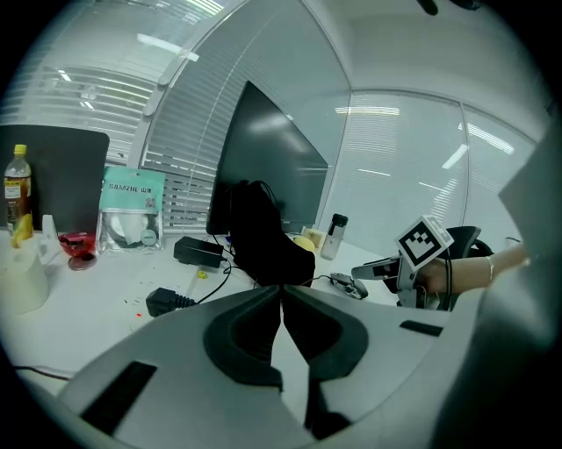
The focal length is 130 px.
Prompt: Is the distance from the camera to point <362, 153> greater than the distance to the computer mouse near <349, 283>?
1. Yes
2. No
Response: 1.

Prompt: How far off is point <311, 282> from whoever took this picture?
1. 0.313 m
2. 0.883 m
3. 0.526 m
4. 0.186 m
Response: 1.

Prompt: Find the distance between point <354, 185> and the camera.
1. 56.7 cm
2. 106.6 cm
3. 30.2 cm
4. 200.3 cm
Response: 2.

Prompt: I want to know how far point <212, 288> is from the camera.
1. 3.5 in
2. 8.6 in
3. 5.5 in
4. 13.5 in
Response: 2.

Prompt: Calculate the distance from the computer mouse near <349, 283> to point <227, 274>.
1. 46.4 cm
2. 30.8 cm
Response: 2.

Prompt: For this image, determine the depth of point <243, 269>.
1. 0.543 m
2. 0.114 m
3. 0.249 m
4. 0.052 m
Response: 3.

